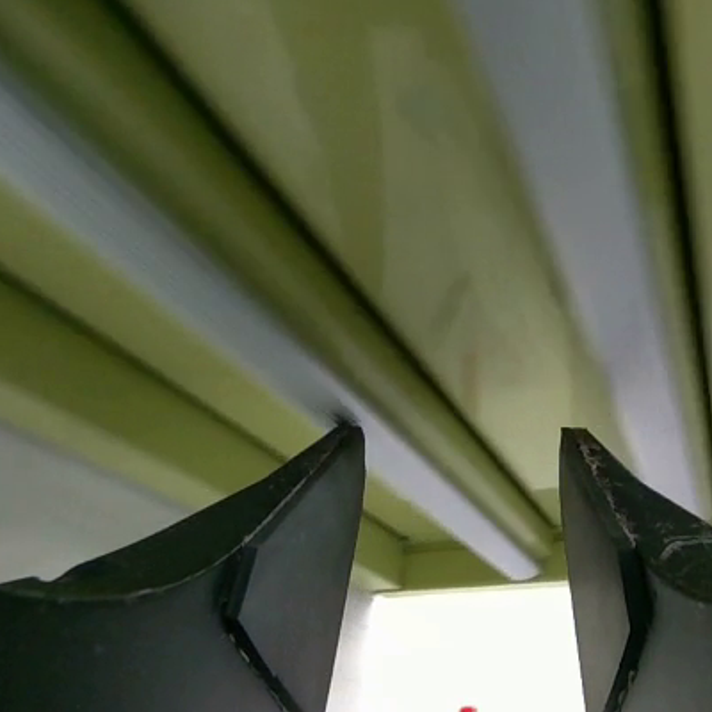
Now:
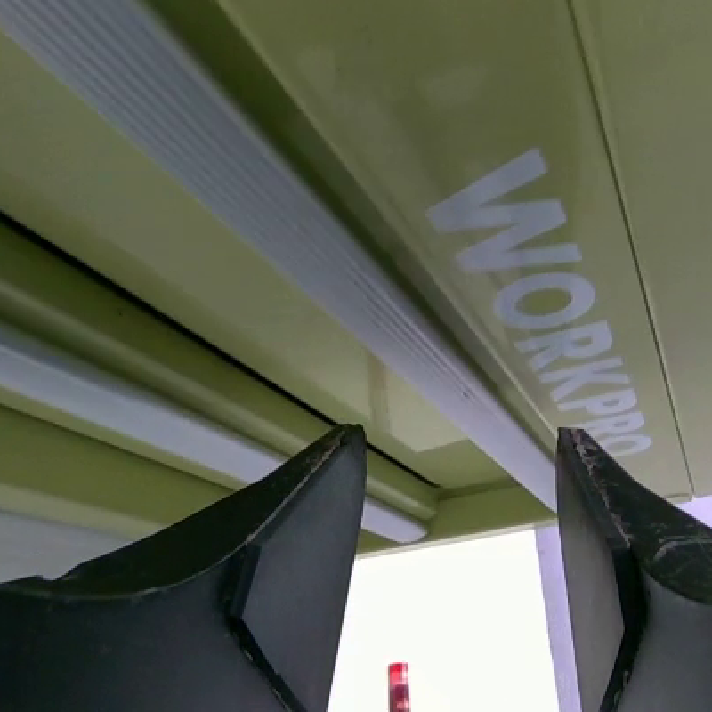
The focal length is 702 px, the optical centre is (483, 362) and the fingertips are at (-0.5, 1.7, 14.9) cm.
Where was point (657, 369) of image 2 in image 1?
out of view
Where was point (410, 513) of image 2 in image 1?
[528, 550]
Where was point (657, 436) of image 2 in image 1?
out of view
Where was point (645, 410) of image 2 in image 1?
out of view
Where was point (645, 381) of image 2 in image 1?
out of view
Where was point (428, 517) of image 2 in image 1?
[543, 556]
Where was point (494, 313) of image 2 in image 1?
out of view
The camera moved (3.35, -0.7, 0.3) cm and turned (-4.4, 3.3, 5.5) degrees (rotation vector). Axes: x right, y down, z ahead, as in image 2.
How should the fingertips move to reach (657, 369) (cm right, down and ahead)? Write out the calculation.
Match in image 1: out of view, so can't triangulate
Depth by eye ≈ 14.9 cm
Right of the camera = (x - centre x) × depth / focal length = (657 - 483) × 14.9 / 702 = 3.7 cm
Down from the camera = (y - centre y) × depth / focal length = (369 - 362) × 14.9 / 702 = 0.1 cm
Offset = (right, down, depth) - fingertips = (3.7, 0.1, 14.9) - (-0.5, 1.7, 14.9) = (4.2, -1.6, 0.0) cm
Between the fingers? maybe
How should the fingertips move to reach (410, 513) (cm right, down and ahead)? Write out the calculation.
Match in image 1: (528, 550)
Lens distortion: small
Corrected for the turn = (528, 550) rotated by (4.4, -3.3, -5.5) degrees = (502, 490)
Parallax in x = 502 - 410 = 92 px
Pixels from centre = 502 - 483 = 19 px
Depth = (focal length × move right - pixels from centre × move ahead) / parallax = (702 × 3.35 - 19 × 0.3) / 92 = (2351.7 - 5.7) / 92 = 2346 / 92 = 25.5 cm
Right of the camera = (x - centre x) × depth / focal length = (410 - 483) × 25.5 / 702 = -2.7 cm
Down from the camera = (y - centre y) × depth / focal length = (513 - 362) × 25.5 / 702 = 5.5 cm
Offset = (right, down, depth) - fingertips = (-2.7, 5.5, 25.5) - (-0.5, 1.7, 14.9) = (-2.2, 3.8, 10.6) cm
Between the fingers? no
